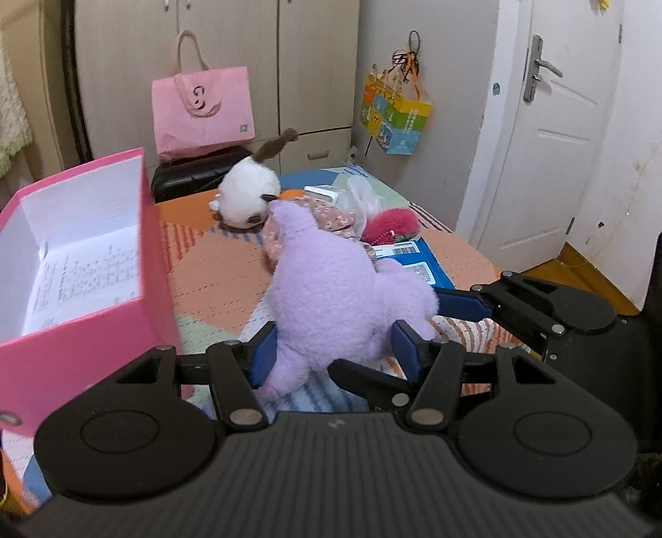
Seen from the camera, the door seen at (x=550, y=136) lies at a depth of 0.832 m.
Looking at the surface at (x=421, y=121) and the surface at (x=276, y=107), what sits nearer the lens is the surface at (x=421, y=121).
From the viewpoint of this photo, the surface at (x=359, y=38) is 1.051 m away.
